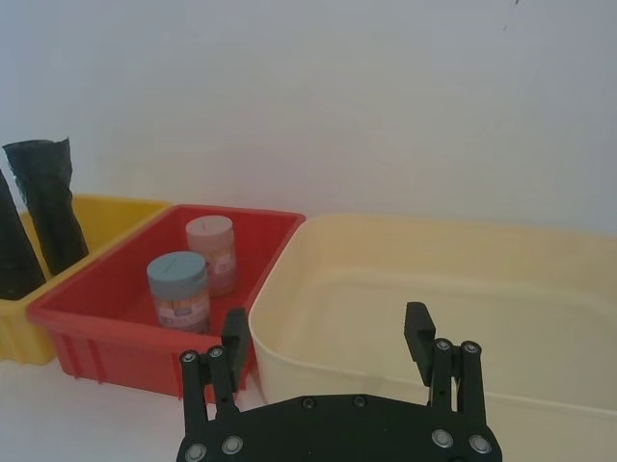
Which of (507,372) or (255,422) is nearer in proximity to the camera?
(255,422)

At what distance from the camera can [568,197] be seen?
17.34 inches

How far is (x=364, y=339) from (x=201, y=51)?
39.7 cm

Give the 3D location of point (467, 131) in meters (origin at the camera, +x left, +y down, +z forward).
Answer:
(-0.183, -0.117, 0.441)

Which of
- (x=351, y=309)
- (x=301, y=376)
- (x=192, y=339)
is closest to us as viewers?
(x=301, y=376)

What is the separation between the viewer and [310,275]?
0.443 m

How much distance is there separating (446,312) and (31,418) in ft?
1.239

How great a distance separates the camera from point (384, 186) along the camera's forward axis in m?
0.497

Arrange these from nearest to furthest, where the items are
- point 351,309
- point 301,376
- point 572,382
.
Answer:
point 301,376, point 572,382, point 351,309

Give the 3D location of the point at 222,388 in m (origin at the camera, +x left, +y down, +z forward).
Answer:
(0.031, 0.055, 0.132)

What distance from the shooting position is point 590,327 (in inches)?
14.68

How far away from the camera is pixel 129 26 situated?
18.82 inches

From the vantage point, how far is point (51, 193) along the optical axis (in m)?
0.410

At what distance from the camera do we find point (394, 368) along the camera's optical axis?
1.096 ft

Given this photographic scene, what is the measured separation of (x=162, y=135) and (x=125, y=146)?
0.216 ft

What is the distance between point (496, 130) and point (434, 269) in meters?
0.175

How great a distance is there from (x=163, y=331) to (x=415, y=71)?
370 millimetres

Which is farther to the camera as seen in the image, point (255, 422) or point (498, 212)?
point (498, 212)

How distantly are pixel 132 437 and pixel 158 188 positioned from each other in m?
0.384

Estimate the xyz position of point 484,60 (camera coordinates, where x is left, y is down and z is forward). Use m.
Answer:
(-0.185, -0.182, 0.399)

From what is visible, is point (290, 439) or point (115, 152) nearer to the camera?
point (290, 439)

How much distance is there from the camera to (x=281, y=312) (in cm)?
35.6

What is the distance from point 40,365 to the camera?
1.073 ft
